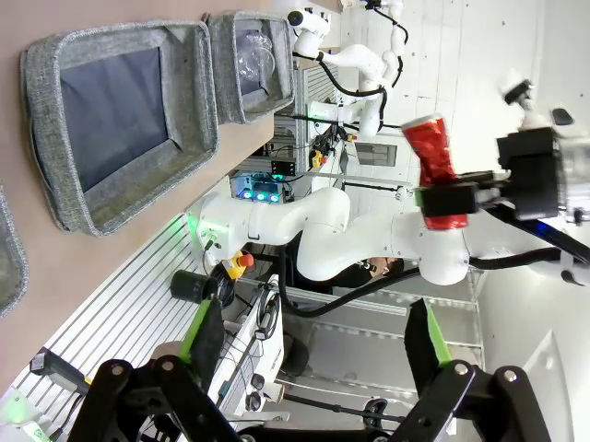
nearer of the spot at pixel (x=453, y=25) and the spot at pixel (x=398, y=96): The spot at pixel (x=453, y=25)
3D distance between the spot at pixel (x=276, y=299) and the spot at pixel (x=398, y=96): 2.61 m
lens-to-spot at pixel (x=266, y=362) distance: 1.34 m
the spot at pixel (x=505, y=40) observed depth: 2.37 m
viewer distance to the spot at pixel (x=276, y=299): 1.24 m
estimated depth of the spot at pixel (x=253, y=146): 0.85 m
